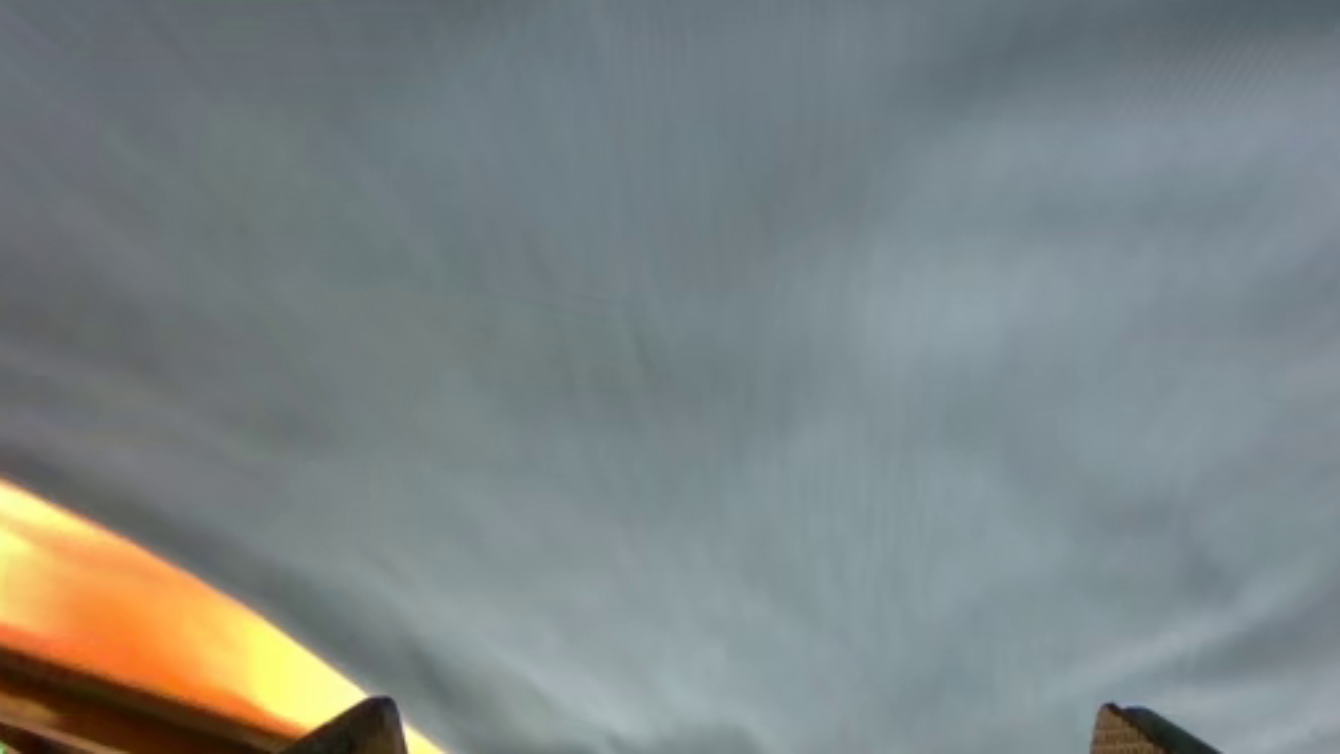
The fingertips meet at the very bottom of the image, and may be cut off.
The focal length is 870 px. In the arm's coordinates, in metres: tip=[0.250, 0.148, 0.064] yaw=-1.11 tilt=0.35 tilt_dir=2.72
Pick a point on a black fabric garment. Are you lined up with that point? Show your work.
Black fabric garment: pixel (813, 361)
Where the gripper would land: (886, 370)
Gap right in the picture ≈ -0.013 m
Gap up in the picture ≈ 0.000 m
Picture right, in the arm's axes = (cos(yaw), sin(yaw)) = (cos(-1.11), sin(-1.11)) = (0.445, -0.896)
Picture up, in the arm's axes = (-sin(yaw), cos(yaw)) = (0.896, 0.445)
Move = gap right × picture right + gap up × picture up = -0.013 × (0.445, -0.896) + 0.000 × (0.896, 0.445) = (-0.006, 0.012) m
New position = tip + move = (0.250, 0.148) + (-0.006, 0.012) = (0.244, 0.160) m
Distance to move = √((-0.006)² + 0.012²) = 0.013 m
Lined up (within 0.02 m)? 0.013 < 0.02, so yes
